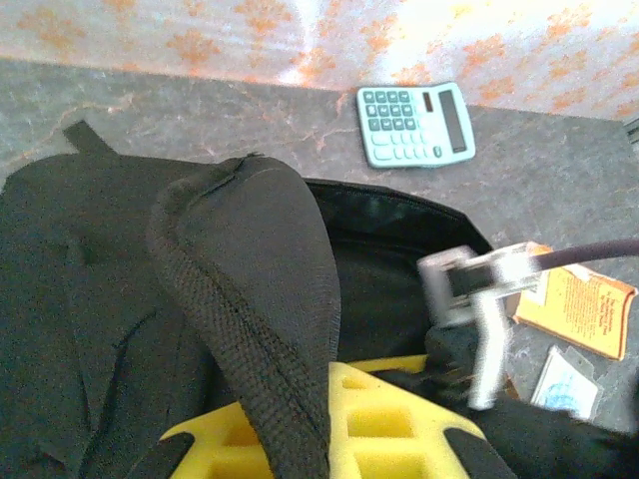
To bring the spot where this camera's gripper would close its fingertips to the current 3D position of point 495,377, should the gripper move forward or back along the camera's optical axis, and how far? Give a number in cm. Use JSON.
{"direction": "forward", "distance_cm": 8.7}

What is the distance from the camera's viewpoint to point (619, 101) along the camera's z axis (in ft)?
2.112

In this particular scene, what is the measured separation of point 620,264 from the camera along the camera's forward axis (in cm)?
59.5

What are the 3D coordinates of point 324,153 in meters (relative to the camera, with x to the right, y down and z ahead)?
(0.013, -0.111, 0.500)

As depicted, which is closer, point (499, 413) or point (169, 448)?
point (169, 448)

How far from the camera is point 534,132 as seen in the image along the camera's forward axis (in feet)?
2.061

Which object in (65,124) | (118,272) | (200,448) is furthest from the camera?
(65,124)

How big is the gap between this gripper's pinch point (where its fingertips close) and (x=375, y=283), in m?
0.244

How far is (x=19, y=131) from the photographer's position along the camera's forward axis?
0.402m

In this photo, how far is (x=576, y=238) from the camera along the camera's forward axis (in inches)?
23.07

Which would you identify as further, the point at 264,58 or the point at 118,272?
the point at 264,58

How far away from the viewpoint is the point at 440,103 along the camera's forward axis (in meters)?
0.543

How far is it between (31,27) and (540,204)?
0.677 meters

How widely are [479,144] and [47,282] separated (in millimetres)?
562

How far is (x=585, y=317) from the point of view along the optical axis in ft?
1.698

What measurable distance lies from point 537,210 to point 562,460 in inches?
19.63

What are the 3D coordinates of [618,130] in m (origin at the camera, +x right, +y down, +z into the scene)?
(0.543, -0.197, 0.695)

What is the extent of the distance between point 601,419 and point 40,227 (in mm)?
653

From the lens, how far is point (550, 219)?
0.581 m

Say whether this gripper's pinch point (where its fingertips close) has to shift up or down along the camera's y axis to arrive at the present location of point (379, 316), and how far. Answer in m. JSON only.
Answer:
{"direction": "down", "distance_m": 0.029}

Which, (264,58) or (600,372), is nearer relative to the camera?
(264,58)

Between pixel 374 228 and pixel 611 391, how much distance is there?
0.454 meters

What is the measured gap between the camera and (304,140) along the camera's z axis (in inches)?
19.55

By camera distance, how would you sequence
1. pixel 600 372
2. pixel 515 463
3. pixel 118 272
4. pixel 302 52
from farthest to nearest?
pixel 600 372, pixel 302 52, pixel 118 272, pixel 515 463

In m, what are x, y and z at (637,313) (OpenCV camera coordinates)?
(0.477, 0.109, 0.575)

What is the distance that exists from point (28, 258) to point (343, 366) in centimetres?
27.2

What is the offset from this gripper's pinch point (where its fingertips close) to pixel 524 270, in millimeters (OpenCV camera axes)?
(94, -21, 83)
